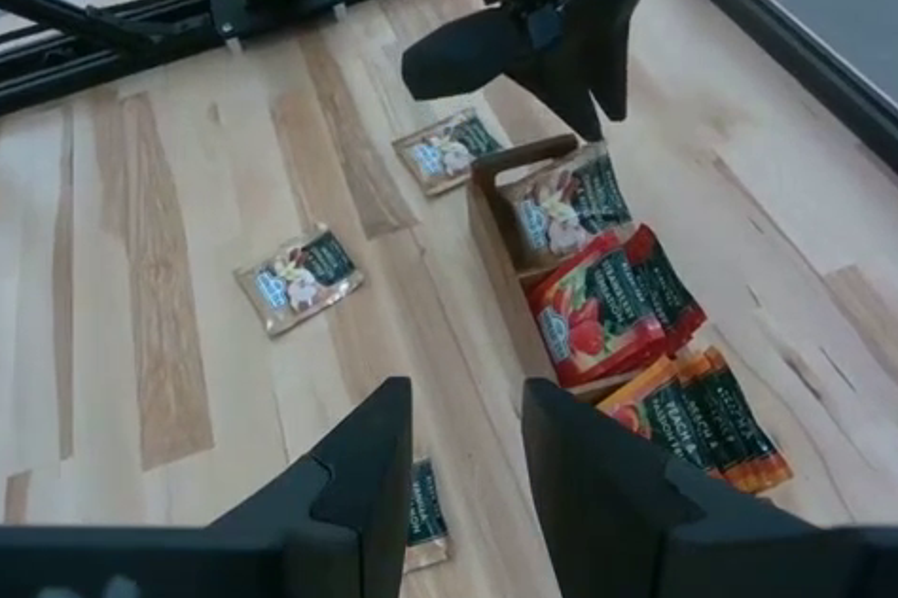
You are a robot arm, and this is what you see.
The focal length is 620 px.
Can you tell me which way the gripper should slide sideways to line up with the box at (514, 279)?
Right

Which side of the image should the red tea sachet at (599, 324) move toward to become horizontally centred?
Left

